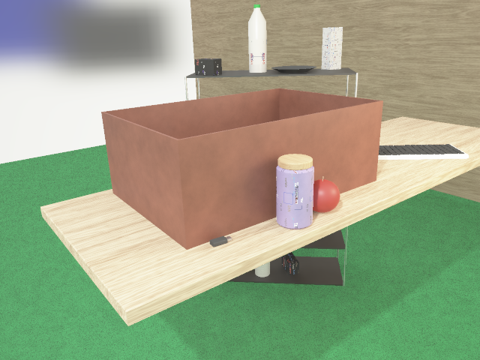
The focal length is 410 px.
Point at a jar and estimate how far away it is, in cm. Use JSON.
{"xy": [295, 191], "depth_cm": 83.0}
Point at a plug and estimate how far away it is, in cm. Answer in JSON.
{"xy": [220, 241], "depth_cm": 80.8}
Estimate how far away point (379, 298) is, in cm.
211.2
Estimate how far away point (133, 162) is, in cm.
92.7
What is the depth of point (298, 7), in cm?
417.3
